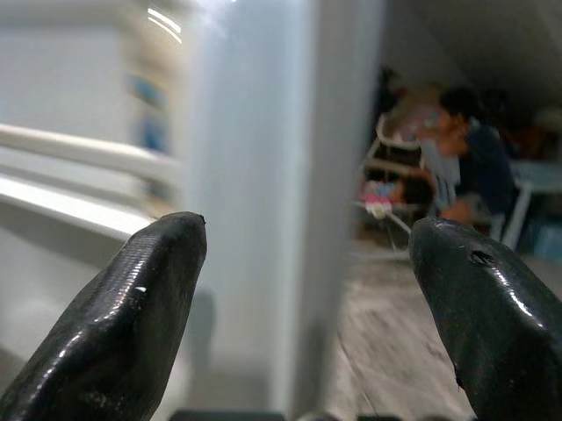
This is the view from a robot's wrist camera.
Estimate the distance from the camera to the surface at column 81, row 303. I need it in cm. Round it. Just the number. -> 6
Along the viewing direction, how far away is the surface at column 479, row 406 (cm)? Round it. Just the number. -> 7
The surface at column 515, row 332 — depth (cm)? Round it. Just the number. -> 6
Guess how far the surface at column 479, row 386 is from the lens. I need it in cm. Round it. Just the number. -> 7
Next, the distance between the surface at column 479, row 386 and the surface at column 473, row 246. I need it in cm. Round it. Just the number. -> 3
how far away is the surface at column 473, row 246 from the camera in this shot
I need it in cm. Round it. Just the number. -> 7
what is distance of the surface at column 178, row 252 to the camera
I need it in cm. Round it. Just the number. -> 8
